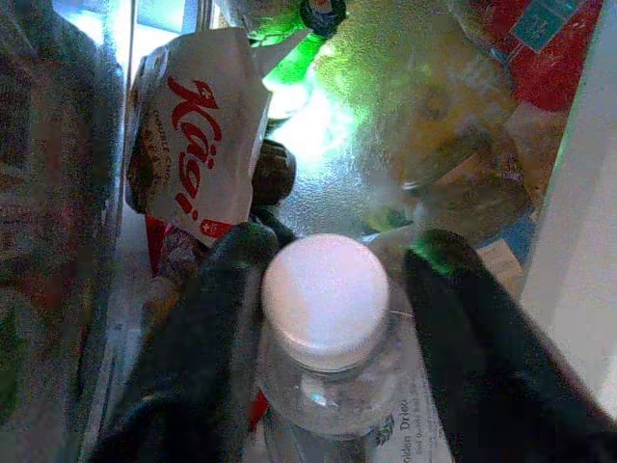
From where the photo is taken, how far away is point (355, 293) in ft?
0.285

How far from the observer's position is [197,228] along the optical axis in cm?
26.9

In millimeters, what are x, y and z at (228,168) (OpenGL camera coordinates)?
(-54, 40, -255)

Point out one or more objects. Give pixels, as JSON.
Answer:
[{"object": "clear plastic bottle", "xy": [328, 357]}]

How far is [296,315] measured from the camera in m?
0.084

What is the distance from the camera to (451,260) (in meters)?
0.085

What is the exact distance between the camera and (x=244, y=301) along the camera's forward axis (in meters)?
0.075

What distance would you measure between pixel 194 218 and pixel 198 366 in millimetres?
223

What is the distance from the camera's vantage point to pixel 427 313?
8.4 centimetres

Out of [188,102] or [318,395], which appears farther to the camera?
[188,102]

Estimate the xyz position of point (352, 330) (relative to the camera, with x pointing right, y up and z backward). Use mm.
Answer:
(9, -21, -83)

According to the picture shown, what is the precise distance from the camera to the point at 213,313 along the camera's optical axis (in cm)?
6.8

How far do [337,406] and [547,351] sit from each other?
0.060 metres

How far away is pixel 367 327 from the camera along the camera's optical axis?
8.3cm

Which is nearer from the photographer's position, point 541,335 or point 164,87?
point 541,335

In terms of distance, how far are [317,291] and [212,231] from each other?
187mm

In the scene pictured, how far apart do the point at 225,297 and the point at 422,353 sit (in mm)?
44

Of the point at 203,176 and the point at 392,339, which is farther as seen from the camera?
the point at 203,176
